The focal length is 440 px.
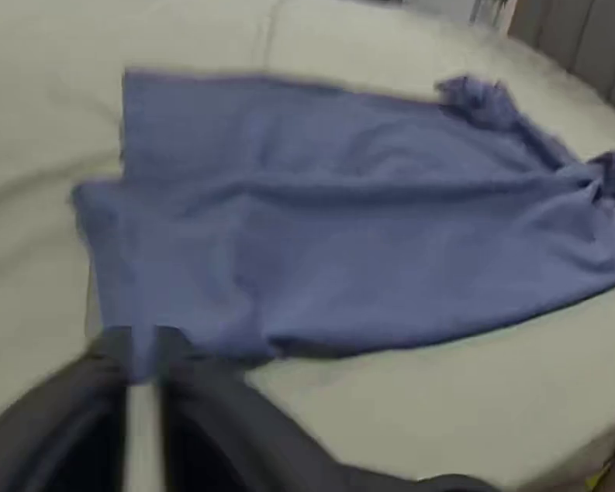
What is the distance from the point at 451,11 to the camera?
2.935 metres

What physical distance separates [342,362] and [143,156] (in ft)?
0.663

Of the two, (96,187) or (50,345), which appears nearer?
(50,345)

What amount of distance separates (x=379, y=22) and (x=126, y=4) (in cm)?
56.0

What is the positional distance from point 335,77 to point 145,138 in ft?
1.008

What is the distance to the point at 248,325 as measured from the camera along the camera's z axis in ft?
0.714

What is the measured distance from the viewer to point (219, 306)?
0.225m

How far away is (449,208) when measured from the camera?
36.9 cm

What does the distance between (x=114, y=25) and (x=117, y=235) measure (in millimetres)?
425

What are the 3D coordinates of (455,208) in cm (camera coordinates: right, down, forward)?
(12.7, -2.6, 37.1)

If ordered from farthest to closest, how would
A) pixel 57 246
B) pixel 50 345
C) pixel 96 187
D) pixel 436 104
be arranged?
pixel 436 104 → pixel 96 187 → pixel 57 246 → pixel 50 345

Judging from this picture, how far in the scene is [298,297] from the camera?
0.834 feet

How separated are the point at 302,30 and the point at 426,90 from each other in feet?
0.772

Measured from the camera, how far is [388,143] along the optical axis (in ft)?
1.382

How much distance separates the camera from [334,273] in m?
0.277

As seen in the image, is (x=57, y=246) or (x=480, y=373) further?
(x=480, y=373)

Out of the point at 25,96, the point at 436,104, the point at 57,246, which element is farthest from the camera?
the point at 436,104

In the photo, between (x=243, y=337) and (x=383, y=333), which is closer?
(x=243, y=337)

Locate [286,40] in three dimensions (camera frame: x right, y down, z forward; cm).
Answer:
(-1.9, -30.4, 61.7)

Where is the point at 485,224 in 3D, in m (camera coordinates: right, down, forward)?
(0.154, -0.011, 0.370)

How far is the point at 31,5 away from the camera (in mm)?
505

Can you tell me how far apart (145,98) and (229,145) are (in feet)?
0.341

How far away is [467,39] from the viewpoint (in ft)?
3.413
